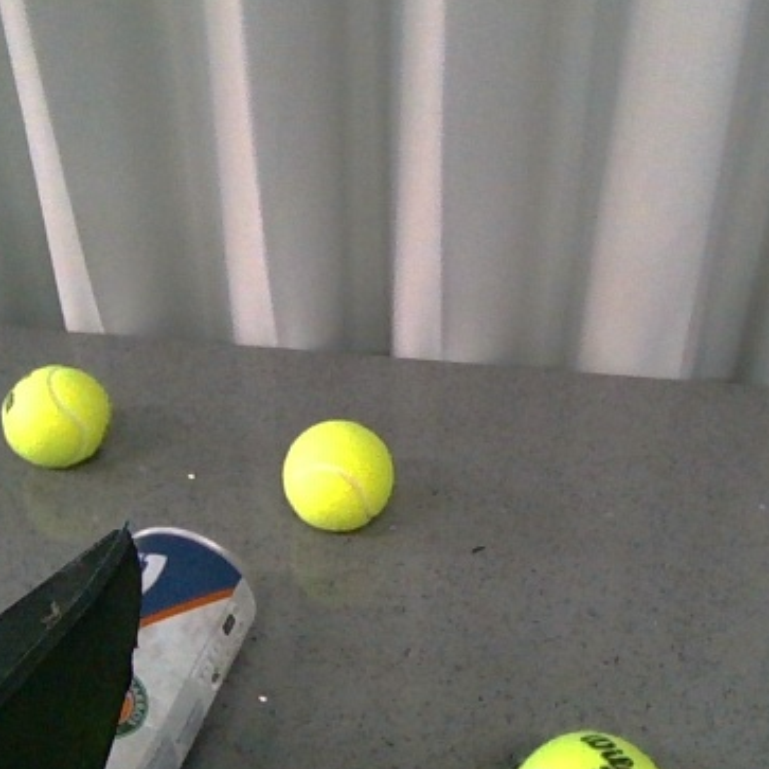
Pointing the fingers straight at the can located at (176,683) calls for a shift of 11.0 centimetres to the left and 22.8 centimetres down.
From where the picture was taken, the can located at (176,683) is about 36.2 centimetres away.
